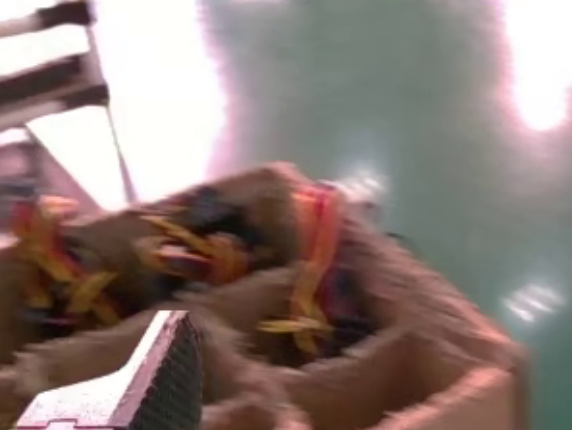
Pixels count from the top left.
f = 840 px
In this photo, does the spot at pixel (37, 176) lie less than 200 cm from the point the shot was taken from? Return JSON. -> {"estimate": true}
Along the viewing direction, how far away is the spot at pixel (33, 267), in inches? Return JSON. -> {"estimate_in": 19.8}
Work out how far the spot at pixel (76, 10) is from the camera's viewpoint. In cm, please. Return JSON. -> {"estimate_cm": 117.9}
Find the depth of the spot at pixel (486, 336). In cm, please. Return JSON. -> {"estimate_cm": 40.9}
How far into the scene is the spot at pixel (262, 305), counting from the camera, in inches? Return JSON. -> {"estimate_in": 19.4}
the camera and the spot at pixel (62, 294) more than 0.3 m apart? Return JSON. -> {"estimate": true}
